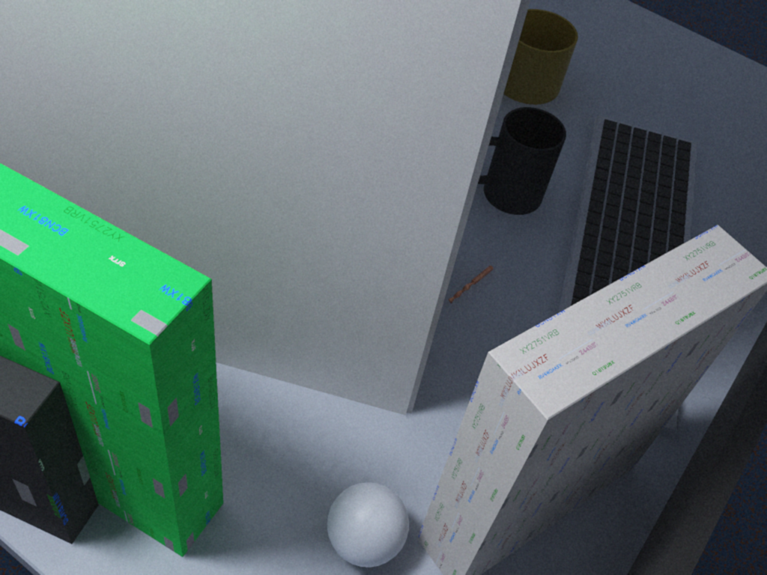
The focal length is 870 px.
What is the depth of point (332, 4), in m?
0.503
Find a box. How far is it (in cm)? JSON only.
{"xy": [584, 399], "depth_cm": 51.6}
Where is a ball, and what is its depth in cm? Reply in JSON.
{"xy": [368, 524], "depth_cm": 68.1}
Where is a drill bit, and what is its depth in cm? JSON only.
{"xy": [473, 282], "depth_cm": 92.3}
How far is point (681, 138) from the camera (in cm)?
110.1
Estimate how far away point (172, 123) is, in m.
0.606
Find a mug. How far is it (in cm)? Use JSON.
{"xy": [520, 164], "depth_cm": 94.2}
